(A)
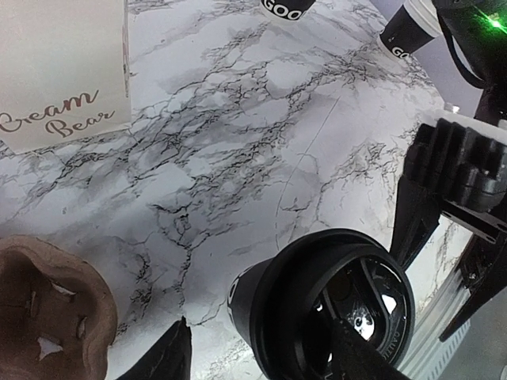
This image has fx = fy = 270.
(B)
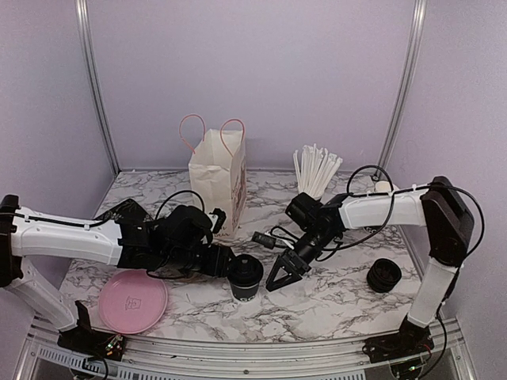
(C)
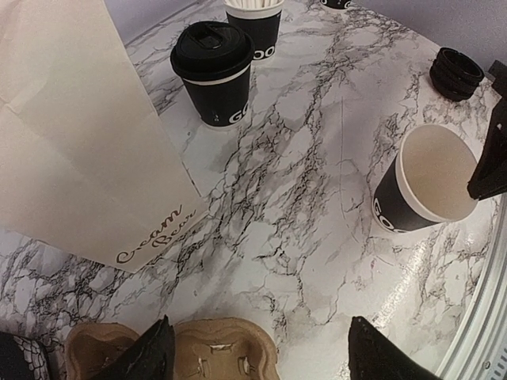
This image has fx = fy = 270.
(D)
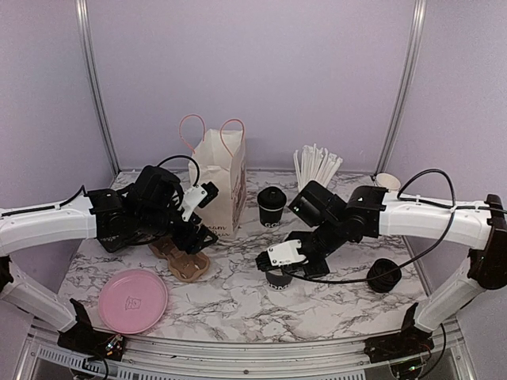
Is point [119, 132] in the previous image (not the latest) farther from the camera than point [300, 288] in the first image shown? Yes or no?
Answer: Yes
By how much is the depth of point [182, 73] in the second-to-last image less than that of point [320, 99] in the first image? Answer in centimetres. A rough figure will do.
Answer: 6
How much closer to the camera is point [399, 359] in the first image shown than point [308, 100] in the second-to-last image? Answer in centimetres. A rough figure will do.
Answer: 25
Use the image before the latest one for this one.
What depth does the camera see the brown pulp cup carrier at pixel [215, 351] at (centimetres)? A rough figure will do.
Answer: 23
